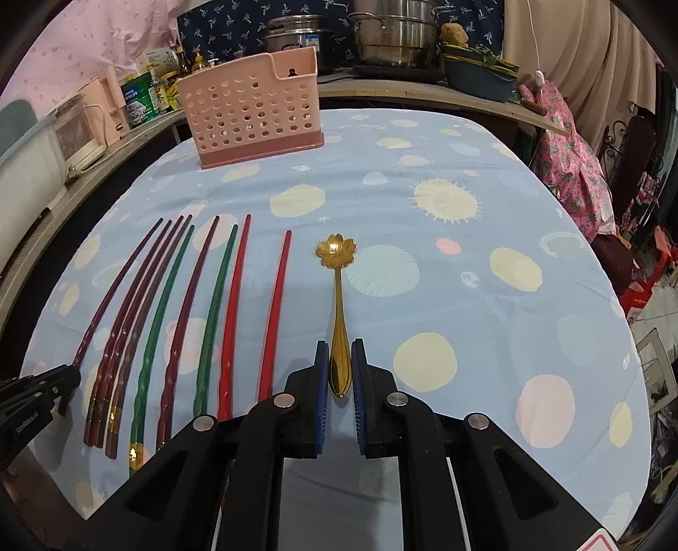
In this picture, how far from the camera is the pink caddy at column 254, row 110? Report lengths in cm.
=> From the viewpoint of this photo, the pink caddy at column 254, row 110 is 26.8cm away.
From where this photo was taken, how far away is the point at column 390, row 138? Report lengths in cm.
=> Relative to the camera, the point at column 390, row 138 sits at a depth of 32.6cm.
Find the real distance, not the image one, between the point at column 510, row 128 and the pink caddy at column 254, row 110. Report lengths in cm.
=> Going straight from the point at column 510, row 128 to the pink caddy at column 254, row 110 covers 73.1cm.
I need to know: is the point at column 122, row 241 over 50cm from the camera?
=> no
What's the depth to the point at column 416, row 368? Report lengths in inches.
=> The distance from the camera to the point at column 416, row 368 is 5.2in.
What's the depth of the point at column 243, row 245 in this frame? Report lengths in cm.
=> Relative to the camera, the point at column 243, row 245 sits at a depth of 20.2cm.
